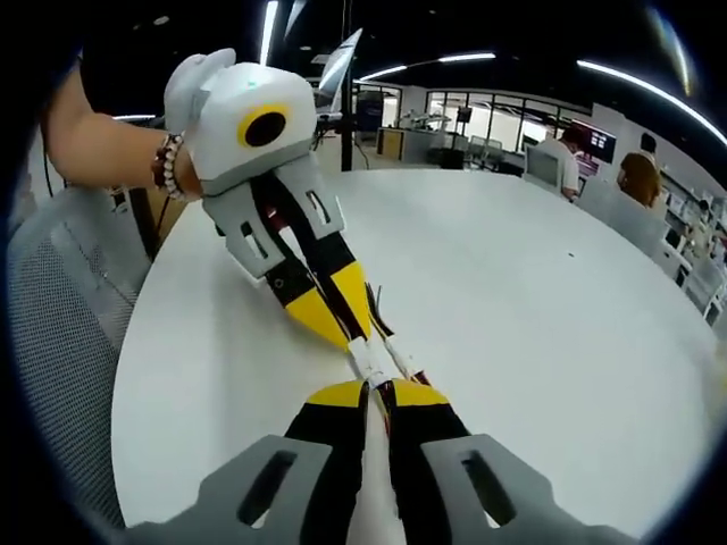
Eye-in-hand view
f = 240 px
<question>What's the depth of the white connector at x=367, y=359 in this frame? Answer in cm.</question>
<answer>Approximately 14 centimetres</answer>
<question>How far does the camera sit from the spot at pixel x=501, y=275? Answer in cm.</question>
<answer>Approximately 24 centimetres</answer>
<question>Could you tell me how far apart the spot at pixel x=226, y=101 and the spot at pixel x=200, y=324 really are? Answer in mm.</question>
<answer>Approximately 169 millimetres</answer>
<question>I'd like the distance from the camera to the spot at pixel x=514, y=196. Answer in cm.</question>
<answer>Approximately 55 centimetres</answer>
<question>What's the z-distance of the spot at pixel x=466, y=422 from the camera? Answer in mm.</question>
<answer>Approximately 116 millimetres</answer>
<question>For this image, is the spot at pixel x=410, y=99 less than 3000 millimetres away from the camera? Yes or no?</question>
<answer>No</answer>
